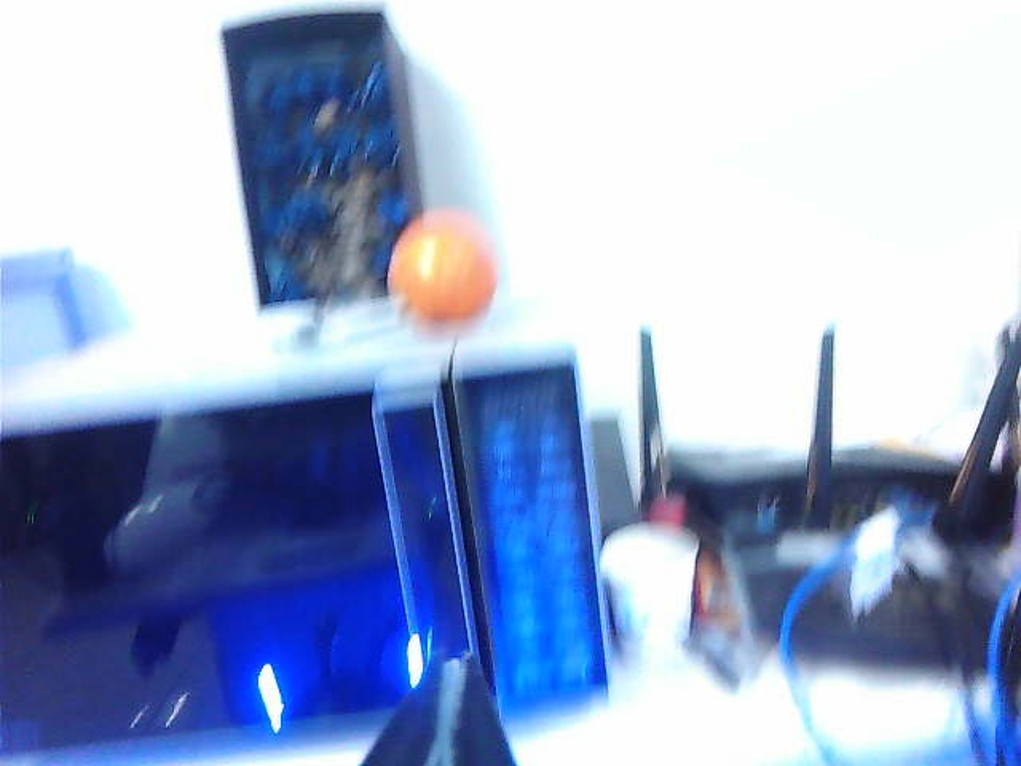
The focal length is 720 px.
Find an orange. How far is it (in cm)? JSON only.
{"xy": [442, 265], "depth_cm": 48.8}
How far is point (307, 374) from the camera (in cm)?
44.1
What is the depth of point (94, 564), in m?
0.467
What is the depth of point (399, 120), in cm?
89.9
